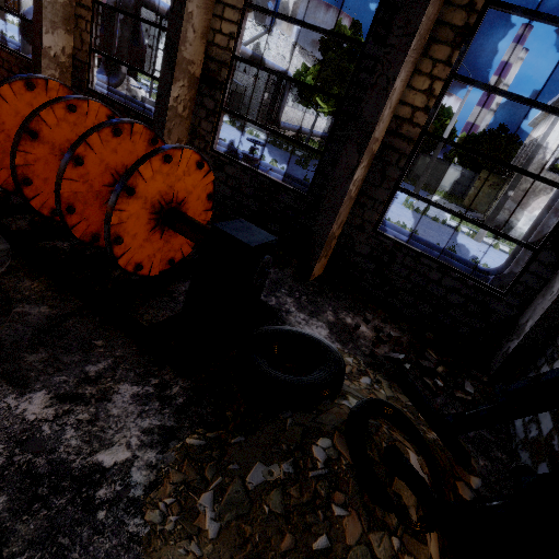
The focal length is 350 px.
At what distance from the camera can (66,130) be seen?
5.16 meters

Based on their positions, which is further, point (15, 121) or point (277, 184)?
point (277, 184)

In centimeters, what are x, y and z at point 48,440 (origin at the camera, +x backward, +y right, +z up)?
(-305, -199, -140)

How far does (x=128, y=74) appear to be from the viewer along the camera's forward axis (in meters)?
26.6

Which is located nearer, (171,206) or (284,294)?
(171,206)

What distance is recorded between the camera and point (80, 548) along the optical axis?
2485 mm

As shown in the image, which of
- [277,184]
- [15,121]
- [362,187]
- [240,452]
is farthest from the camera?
[277,184]

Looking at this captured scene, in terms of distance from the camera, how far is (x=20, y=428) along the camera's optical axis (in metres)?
3.06

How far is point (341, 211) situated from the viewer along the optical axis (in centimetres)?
701

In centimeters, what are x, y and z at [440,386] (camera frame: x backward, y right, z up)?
(-541, 256, -171)

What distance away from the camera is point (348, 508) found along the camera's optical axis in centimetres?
285

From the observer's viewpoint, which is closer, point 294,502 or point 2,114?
point 294,502

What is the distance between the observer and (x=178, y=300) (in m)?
5.57

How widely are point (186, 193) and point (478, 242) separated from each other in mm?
22358

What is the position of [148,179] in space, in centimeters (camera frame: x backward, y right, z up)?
(-442, -161, 122)

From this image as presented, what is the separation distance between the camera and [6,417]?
3.10 m

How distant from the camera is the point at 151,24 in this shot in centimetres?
873

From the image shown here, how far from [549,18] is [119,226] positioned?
7028mm

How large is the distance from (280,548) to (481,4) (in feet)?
25.9

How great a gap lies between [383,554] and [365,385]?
8.22 ft

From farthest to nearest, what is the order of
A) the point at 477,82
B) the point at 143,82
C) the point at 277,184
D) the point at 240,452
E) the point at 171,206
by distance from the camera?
the point at 143,82
the point at 277,184
the point at 477,82
the point at 171,206
the point at 240,452

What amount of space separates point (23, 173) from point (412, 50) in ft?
20.3

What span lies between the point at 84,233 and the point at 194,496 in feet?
12.8
